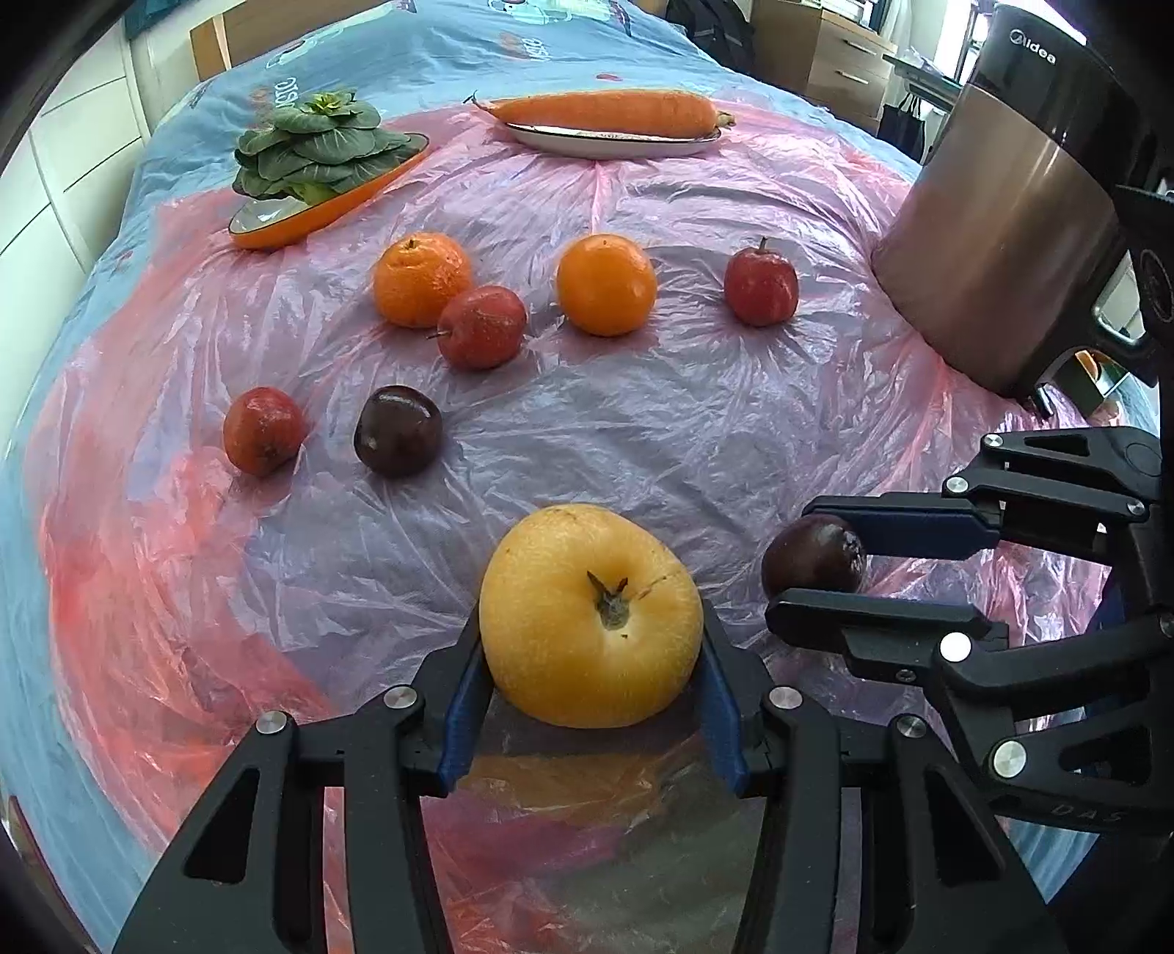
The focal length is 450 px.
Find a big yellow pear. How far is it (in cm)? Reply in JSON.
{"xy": [587, 616], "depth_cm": 8.7}
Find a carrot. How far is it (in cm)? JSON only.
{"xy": [608, 110], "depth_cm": 25.8}
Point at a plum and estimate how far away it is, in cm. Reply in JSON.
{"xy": [811, 553], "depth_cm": 10.3}
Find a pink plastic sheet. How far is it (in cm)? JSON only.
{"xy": [660, 425], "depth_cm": 14.6}
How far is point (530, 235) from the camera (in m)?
0.19
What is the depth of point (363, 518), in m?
0.13
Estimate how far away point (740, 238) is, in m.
0.20
